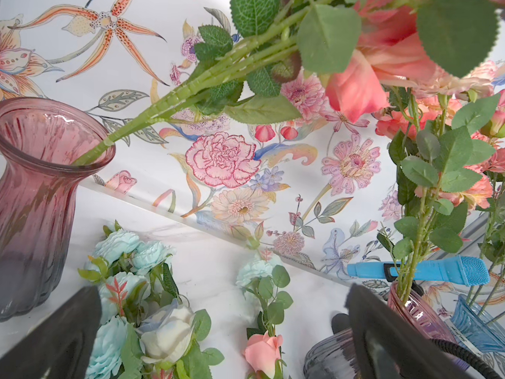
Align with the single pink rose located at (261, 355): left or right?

right

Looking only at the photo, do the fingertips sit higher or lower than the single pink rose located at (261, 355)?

higher

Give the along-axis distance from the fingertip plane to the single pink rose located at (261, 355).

14.1 centimeters

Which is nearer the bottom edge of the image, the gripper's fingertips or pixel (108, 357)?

pixel (108, 357)

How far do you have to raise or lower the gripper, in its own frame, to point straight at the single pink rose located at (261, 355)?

down by 31.0 centimeters

